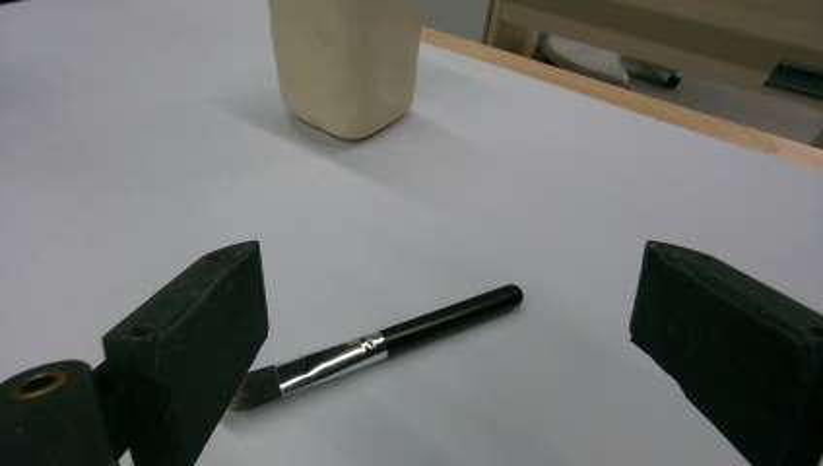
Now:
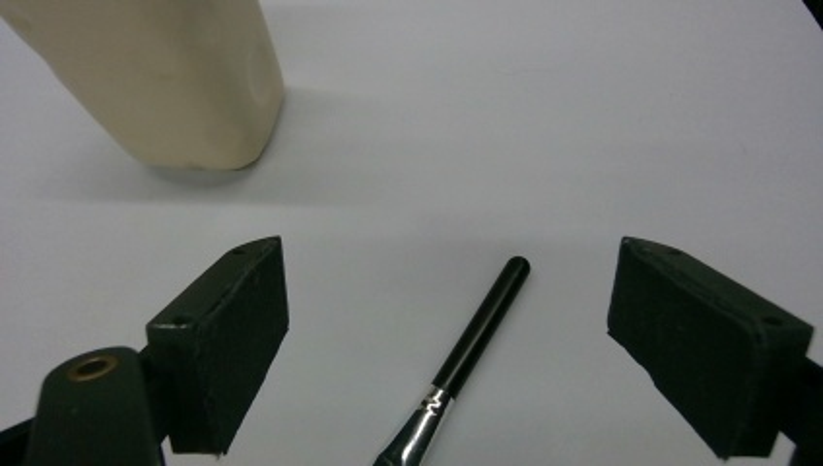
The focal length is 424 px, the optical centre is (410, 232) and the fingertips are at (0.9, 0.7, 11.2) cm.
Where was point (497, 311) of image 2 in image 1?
[471, 313]
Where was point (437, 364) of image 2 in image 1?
[395, 326]
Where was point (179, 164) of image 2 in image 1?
[307, 116]
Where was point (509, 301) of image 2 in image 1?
[488, 313]
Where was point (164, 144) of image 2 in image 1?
[305, 96]
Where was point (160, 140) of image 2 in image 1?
[303, 91]
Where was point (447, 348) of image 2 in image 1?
[412, 320]
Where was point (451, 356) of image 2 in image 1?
[409, 321]
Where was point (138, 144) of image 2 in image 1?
[290, 90]
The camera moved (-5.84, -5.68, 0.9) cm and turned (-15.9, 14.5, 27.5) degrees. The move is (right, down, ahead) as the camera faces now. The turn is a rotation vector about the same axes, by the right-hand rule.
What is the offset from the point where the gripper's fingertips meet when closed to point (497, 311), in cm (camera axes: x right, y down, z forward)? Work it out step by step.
In image 1: (471, 313)
Lens distortion: small
Corrected for the turn = (471, 313) rotated by (15.9, -14.5, -27.5) degrees = (369, 187)
Disparity in x = 369 - 497 = -128 px
Pixels from centre = 369 - 410 = -41 px
Depth = (focal length * move right - pixels from centre * move ahead) / disparity = (424 * (-5.84) - (-41) * 0.9) / (-128) = (-2476.16 - (-36.9)) / (-128) = -2439.26 / (-128) = 19.1 cm
Right of the camera = (x - centre x) * depth / focal length = (497 - 410) * 19.1 / 424 = 3.9 cm
Down from the camera = (y - centre y) * depth / focal length = (311 - 232) * 19.1 / 424 = 3.6 cm
From the fingertips = (right, down, depth) - fingertips = (3.9, 3.6, 19.1) - (0.9, 0.7, 11.2) = (3.0, 2.9, 7.9) cm
Between the fingers? no
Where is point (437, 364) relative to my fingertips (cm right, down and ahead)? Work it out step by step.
In image 1: (395, 326)
Lens distortion: small
Corrected for the turn = (395, 326) rotated by (15.9, -14.5, -27.5) degrees = (308, 234)
Disparity in y = 234 - 364 = -130 px
Pixels from centre = 234 - 232 = 2 px
Depth = (focal length * move down - pixels from centre * move ahead) / disparity = (424 * (-5.68) - 2 * 0.9) / (-130) = (-2408.32 - 1.8) / (-130) = -2410.12 / (-130) = 18.5 cm
Right of the camera = (x - centre x) * depth / focal length = (437 - 410) * 18.5 / 424 = 1.2 cm
Down from the camera = (y - centre y) * depth / focal length = (364 - 232) * 18.5 / 424 = 5.8 cm
From the fingertips = (right, down, depth) - fingertips = (1.2, 5.8, 18.5) - (0.9, 0.7, 11.2) = (0.3, 5.1, 7.3) cm
Between the fingers? no
